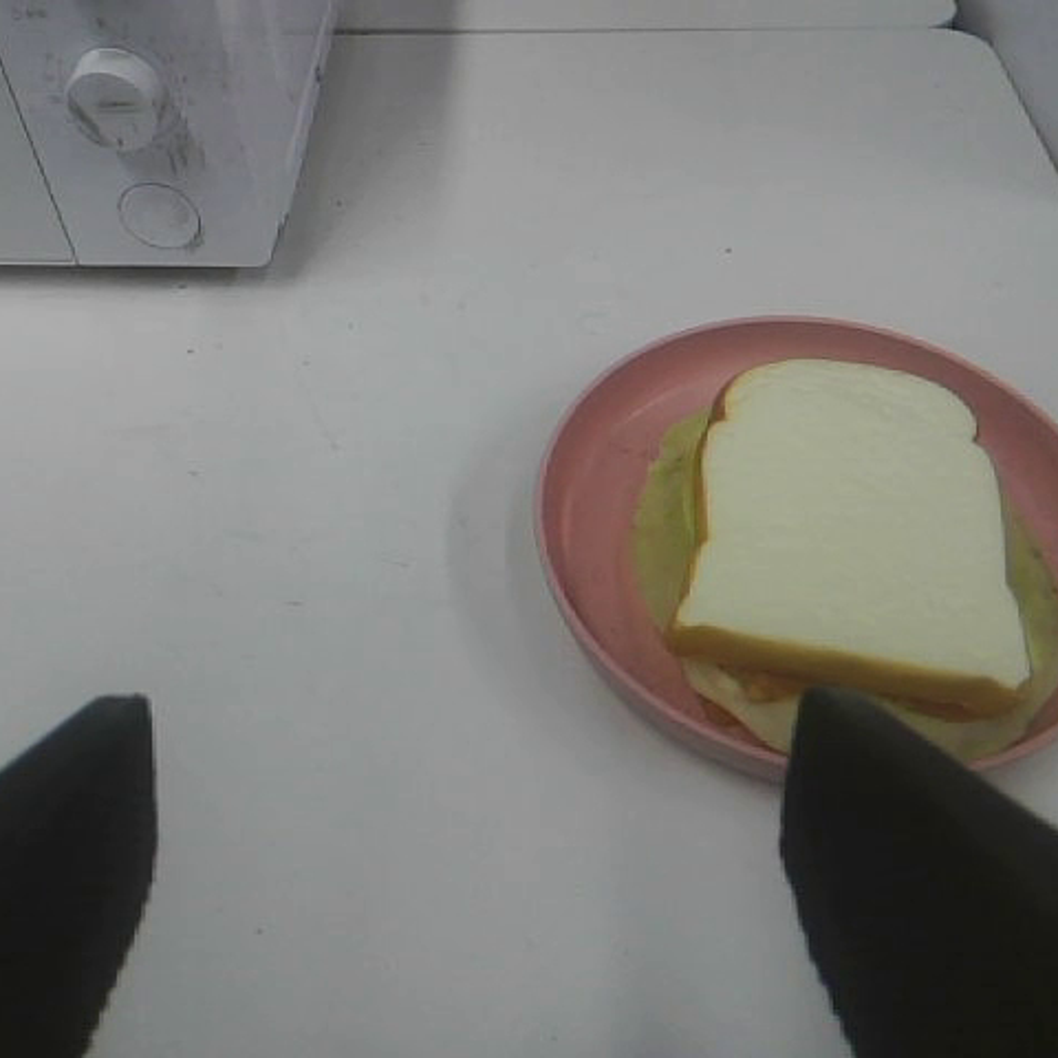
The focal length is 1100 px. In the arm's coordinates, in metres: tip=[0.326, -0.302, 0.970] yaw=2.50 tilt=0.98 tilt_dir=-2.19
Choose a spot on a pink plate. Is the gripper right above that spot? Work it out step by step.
Pink plate: pixel (585, 472)
Going straight down, the gripper lands: below the image
Error right in the image ~ 0.047 m
Error up in the image ~ 0.213 m
Image right, in the arm's axes = (cos(yaw), sin(yaw)) = (cos(2.50), sin(2.50)) = (-0.801, 0.598)
Image up, in the arm's axes = (-sin(yaw), cos(yaw)) = (-0.598, -0.801)
Move = error right * image right + error up * image up = 0.047 * (-0.801, 0.598) + 0.213 * (-0.598, -0.801) = (-0.165, -0.143) m
Target = tip + move = (0.326, -0.302) + (-0.165, -0.143) = (0.161, -0.445) m
Distance to move = sqrt((-0.165)**2 + (-0.143)**2) = 0.218 m
Lined up (within 0.02 m)? 0.218 >= 0.02, so no
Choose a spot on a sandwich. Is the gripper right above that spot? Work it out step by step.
Sandwich: pixel (849, 532)
Going straight down, the gripper lands: below the image
Error right in the image ~ 0.126 m
Error up in the image ~ 0.154 m
Image right, in the arm's axes = (cos(yaw), sin(yaw)) = (cos(2.50), sin(2.50)) = (-0.801, 0.598)
Image up, in the arm's axes = (-sin(yaw), cos(yaw)) = (-0.598, -0.801)
Move = error right * image right + error up * image up = 0.126 * (-0.801, 0.598) + 0.154 * (-0.598, -0.801) = (-0.193, -0.048) m
Target = tip + move = (0.326, -0.302) + (-0.193, -0.048) = (0.133, -0.350) m
Distance to move = sqrt((-0.193)**2 + (-0.048)**2) = 0.199 m
Lined up (within 0.02 m)? 0.199 >= 0.02, so no
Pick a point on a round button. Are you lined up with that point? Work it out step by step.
Round button: pixel (157, 214)
Going straight down, the gripper lands: below the image
Error right in the image ~ -0.140 m
Error up in the image ~ 0.344 m
Image right, in the arm's axes = (cos(yaw), sin(yaw)) = (cos(2.50), sin(2.50)) = (-0.801, 0.598)
Image up, in the arm's axes = (-sin(yaw), cos(yaw)) = (-0.598, -0.801)
Move = error right * image right + error up * image up = -0.140 * (-0.801, 0.598) + 0.344 * (-0.598, -0.801) = (-0.094, -0.359) m
Target = tip + move = (0.326, -0.302) + (-0.094, -0.359) = (0.232, -0.661) m
Distance to move = sqrt((-0.094)**2 + (-0.359)**2) = 0.371 m
Lined up (within 0.02 m)? 0.371 >= 0.02, so no
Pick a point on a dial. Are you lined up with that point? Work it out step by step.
Dial: pixel (113, 93)
Going straight down, the gripper lands: below the image
Error right in the image ~ -0.138 m
Error up in the image ~ 0.333 m
Image right, in the arm's axes = (cos(yaw), sin(yaw)) = (cos(2.50), sin(2.50)) = (-0.801, 0.598)
Image up, in the arm's axes = (-sin(yaw), cos(yaw)) = (-0.598, -0.801)
Move = error right * image right + error up * image up = -0.138 * (-0.801, 0.598) + 0.333 * (-0.598, -0.801) = (-0.089, -0.349) m
Target = tip + move = (0.326, -0.302) + (-0.089, -0.349) = (0.237, -0.651) m
Distance to move = sqrt((-0.089)**2 + (-0.349)**2) = 0.360 m
Lined up (within 0.02 m)? 0.360 >= 0.02, so no
